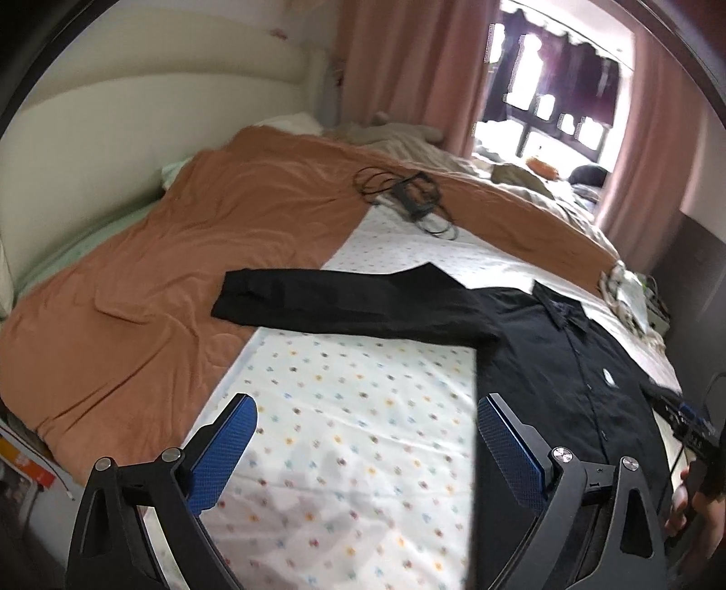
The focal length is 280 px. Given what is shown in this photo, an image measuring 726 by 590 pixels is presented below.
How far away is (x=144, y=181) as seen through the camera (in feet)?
1.68

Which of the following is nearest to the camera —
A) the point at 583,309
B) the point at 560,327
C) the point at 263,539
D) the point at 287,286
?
the point at 263,539

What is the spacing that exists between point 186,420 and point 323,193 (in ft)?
2.02

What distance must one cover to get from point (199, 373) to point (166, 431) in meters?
0.08

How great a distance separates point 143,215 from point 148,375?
55.1 cm

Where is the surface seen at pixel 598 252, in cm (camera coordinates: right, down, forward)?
(88.7, -23.9, 75.8)

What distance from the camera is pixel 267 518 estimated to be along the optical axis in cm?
17.8

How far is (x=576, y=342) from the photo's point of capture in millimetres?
473

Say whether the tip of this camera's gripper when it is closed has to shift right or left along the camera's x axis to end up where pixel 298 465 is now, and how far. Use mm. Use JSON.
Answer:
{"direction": "left", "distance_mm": 62}

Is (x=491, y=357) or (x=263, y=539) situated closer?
(x=263, y=539)

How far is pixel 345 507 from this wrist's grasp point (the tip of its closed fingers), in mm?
159

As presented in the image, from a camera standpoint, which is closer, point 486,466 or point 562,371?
point 486,466

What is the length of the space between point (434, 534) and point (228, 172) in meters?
0.83

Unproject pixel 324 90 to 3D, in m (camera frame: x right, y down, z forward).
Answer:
(-0.238, -1.306, 1.205)

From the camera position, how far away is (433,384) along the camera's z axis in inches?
13.44

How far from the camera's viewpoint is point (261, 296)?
14.72 inches

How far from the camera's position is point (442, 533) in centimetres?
19.5

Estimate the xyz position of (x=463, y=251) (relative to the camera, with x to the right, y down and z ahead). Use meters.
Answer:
(0.264, -0.171, 0.696)

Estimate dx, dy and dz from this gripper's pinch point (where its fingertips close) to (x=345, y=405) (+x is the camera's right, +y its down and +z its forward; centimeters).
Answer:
(-2.1, 6.4, 16.5)

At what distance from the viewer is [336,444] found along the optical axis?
257mm

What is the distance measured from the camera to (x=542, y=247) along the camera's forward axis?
77.1 centimetres

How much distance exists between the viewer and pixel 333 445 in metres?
0.26

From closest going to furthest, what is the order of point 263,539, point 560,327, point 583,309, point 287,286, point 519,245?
point 263,539, point 287,286, point 560,327, point 583,309, point 519,245

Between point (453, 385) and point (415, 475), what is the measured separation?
0.14 metres

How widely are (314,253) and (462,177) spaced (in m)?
0.61

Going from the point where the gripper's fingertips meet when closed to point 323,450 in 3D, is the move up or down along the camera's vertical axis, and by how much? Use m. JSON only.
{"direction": "down", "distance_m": 0.098}

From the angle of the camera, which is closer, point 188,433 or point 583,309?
point 188,433
